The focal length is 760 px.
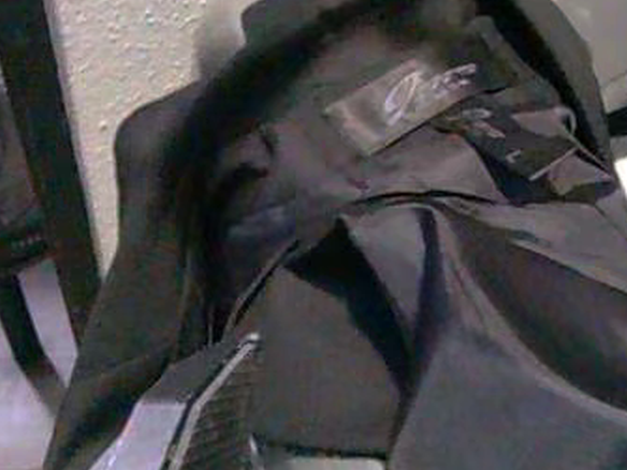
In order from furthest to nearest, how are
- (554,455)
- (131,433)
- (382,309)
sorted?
(382,309)
(554,455)
(131,433)

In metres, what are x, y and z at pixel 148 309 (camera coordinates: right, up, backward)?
(-0.048, -0.023, -0.234)

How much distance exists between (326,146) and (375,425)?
92 millimetres

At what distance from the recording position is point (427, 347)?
0.153 m

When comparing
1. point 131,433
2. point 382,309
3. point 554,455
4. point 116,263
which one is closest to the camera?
point 131,433

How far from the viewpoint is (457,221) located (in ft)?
0.589

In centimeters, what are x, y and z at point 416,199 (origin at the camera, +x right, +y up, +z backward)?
(2.8, 1.0, -20.5)

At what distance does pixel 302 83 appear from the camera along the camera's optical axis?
0.253 metres

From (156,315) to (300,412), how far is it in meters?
0.071

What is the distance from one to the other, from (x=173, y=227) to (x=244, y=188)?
0.079 ft

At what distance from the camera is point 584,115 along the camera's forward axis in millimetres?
239

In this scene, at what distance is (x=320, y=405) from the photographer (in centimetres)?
18.1

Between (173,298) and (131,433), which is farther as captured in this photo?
(173,298)

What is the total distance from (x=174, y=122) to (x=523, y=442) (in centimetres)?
14.9

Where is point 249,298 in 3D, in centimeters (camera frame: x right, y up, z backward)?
(-1.7, -1.8, -21.3)

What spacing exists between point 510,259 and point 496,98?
3.46 inches

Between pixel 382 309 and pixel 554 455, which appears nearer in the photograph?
pixel 554 455

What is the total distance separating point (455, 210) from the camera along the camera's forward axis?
0.618 feet

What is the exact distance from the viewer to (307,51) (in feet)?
0.831

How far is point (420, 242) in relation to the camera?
178 mm

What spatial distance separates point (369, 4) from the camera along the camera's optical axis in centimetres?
25.6

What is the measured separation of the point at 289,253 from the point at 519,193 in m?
0.066
